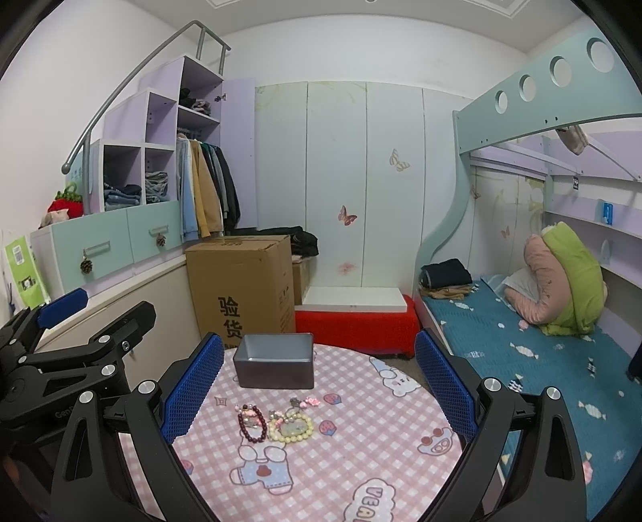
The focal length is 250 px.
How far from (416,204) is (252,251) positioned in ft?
3.777

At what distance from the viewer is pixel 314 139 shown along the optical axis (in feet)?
4.999

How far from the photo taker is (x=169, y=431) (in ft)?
0.183

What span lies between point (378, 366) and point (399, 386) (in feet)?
0.241

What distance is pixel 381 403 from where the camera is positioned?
0.377 m

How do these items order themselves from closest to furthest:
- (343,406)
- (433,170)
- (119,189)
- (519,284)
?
(343,406), (119,189), (519,284), (433,170)

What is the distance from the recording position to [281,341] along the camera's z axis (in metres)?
0.498

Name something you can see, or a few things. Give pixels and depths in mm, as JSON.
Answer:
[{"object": "table", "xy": [361, 442], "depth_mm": 302}]

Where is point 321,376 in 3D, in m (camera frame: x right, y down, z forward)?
(0.009, 0.217, 0.460)

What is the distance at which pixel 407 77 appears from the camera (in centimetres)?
129.5

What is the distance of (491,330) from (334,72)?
6.236 feet

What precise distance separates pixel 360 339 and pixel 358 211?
0.840m

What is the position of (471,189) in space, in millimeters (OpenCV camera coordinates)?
(1093, -548, 1448)

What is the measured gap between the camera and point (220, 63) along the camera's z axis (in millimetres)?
1309

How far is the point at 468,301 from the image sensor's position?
1.334m

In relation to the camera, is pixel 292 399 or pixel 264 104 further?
pixel 264 104

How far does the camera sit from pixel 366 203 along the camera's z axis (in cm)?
160.8

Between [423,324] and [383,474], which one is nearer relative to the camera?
[383,474]
